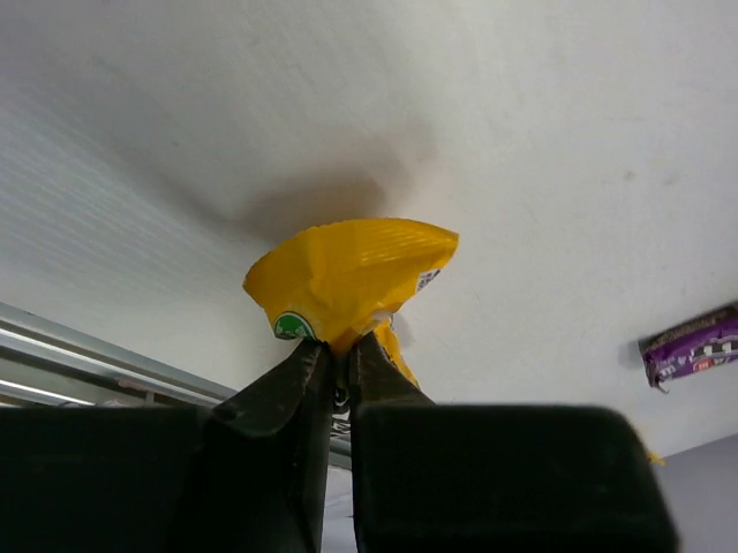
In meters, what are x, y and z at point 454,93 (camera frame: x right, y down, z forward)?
(0.025, -0.049, 0.117)

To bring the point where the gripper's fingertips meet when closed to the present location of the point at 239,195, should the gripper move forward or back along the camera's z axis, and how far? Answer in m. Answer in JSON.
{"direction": "back", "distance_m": 0.021}

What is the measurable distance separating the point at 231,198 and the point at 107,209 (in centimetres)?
3.3

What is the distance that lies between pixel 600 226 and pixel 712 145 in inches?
1.69

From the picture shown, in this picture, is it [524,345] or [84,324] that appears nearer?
[84,324]

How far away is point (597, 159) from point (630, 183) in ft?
0.07

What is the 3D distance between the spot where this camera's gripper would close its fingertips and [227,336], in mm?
58

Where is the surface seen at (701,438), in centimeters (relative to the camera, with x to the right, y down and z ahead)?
(43.8, 20.2, 57.4)

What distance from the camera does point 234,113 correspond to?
0.11 meters

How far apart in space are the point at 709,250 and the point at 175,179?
231 mm

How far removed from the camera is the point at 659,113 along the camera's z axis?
137 millimetres

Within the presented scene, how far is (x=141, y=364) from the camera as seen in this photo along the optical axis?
0.18 m

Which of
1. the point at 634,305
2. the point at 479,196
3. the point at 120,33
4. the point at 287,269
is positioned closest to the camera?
the point at 120,33

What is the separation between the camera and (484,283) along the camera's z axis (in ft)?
0.63

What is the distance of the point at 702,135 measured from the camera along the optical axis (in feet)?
0.49

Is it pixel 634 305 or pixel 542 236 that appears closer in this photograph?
pixel 542 236

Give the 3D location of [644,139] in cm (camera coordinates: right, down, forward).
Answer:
(9.2, -4.6, 14.4)

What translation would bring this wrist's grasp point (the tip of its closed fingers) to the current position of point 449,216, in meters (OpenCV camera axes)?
(0.035, -0.039, 0.004)

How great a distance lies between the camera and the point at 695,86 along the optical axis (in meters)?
0.13

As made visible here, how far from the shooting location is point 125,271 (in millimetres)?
141

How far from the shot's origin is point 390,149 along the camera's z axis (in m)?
0.13

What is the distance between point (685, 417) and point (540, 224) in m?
0.44

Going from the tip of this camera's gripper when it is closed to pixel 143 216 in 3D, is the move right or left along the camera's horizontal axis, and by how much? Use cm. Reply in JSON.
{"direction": "left", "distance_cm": 5.6}

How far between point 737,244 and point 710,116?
100mm

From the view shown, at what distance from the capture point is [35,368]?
6.67 inches

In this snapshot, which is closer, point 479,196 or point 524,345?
point 479,196

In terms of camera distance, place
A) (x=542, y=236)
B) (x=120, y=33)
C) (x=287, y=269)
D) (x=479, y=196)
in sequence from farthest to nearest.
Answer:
(x=542, y=236), (x=479, y=196), (x=287, y=269), (x=120, y=33)
